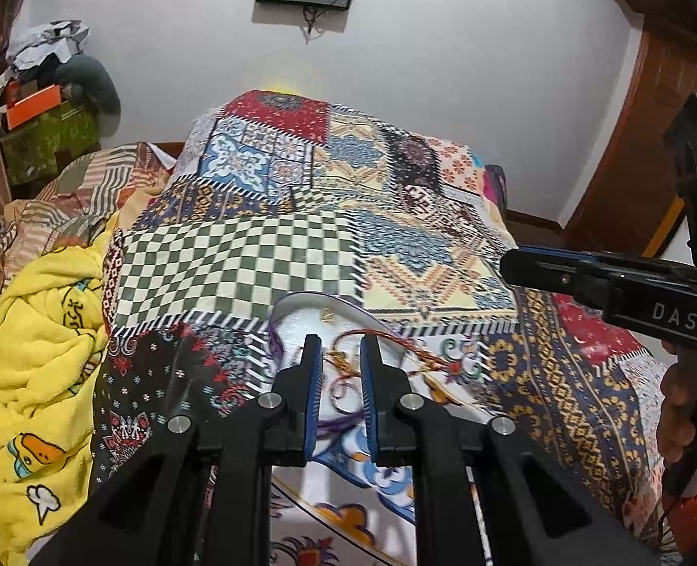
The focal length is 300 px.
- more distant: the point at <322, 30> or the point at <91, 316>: the point at <322, 30>
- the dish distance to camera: 9in
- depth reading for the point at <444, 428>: 3in
